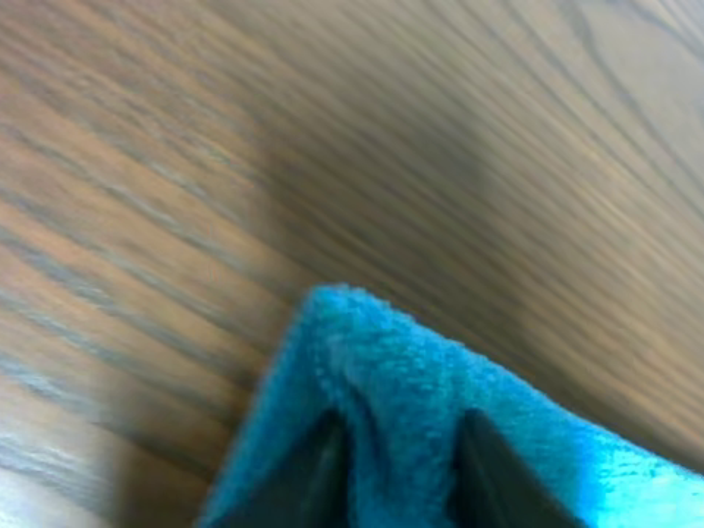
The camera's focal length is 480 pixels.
Query: How far away does the surface at (678, 96) sit from the point where this was shot? Measure in metres. Leave out the unit.
Result: 0.201
Query: Could you work out the distance between the surface at (678, 96) and the surface at (423, 150)? Measure in metres. Leave out the unit.
Result: 0.145
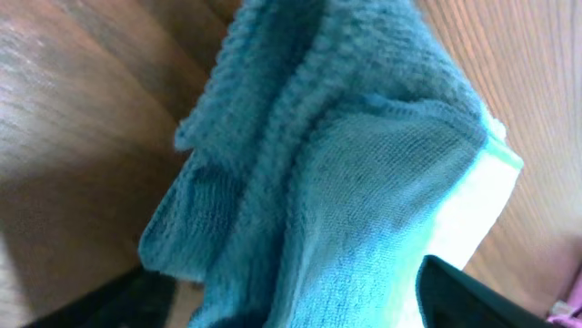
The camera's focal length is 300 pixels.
Query: How far away does the surface at (542, 307) sit from the point where this was shot? Measure in metres. Leave out the unit.
Result: 0.441
Query: Could you work out the distance between the surface at (455, 151) and the surface at (313, 119)? Measure in metres. Leave out the unit.
Result: 0.043
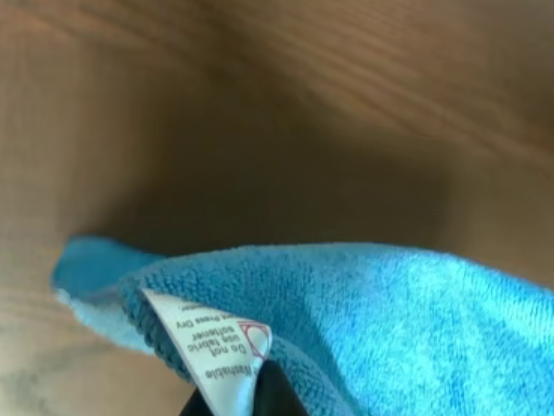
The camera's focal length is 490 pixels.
Query: How far away does the surface at (56, 302) sit from the point where this was shot? Measure in metres. Leave out the unit.
Result: 0.295
Query: Could you work out the distance between the surface at (302, 206) and the surface at (122, 183)? Measure in metres. Leave out the unit.
Result: 0.135
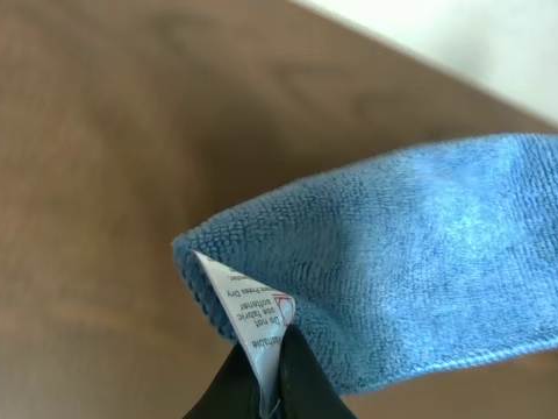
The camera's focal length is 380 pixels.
Query: How far away does the surface at (500, 130) sit from the point where this was shot? Measure in metres. Leave out the unit.
Result: 0.507
Query: Could you work out the distance between the surface at (107, 41) and the surface at (43, 249)? Measure in metres. Leave out the unit.
Result: 0.166
